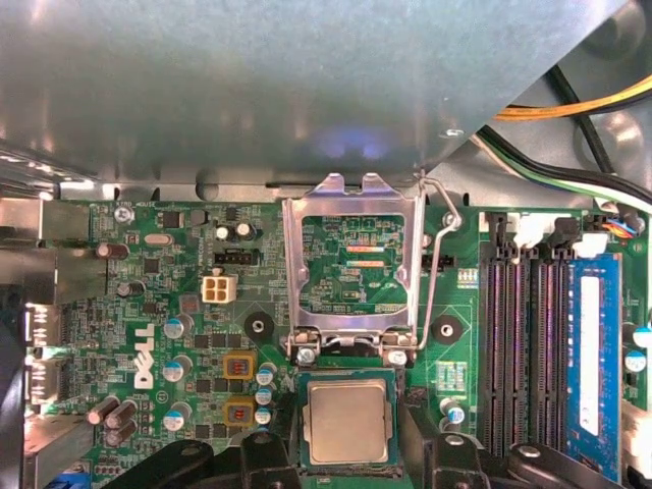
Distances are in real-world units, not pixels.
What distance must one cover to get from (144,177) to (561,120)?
0.574 ft

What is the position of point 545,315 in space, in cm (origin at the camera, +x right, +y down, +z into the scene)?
(8.4, 2.5, 15.3)

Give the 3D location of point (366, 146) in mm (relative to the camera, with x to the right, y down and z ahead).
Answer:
(11, -27, 106)

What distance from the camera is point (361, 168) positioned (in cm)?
13.4

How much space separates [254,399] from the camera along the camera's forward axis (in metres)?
0.155

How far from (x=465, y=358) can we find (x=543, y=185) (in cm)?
7.6

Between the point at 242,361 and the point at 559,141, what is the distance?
15.9 centimetres

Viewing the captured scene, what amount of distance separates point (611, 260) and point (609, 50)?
10.3 cm

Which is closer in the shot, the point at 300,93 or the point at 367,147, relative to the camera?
the point at 300,93

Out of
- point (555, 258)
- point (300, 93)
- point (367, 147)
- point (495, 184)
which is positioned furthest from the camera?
point (495, 184)

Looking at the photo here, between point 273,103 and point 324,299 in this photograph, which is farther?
point 324,299

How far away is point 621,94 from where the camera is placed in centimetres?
12.0

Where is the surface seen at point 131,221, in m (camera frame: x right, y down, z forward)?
(-0.078, -0.012, 0.163)

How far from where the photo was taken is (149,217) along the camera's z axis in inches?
6.42

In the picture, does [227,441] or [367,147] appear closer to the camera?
[367,147]

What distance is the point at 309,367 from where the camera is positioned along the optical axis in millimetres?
156

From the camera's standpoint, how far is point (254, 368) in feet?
0.511

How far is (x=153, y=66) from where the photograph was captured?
6.3 centimetres

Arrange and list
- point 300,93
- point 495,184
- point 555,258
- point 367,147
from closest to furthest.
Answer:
1. point 300,93
2. point 367,147
3. point 555,258
4. point 495,184

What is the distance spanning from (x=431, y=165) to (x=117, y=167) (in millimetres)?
107

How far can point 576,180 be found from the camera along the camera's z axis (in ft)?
0.513

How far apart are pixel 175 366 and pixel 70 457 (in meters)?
0.049

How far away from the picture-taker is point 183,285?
0.162 m
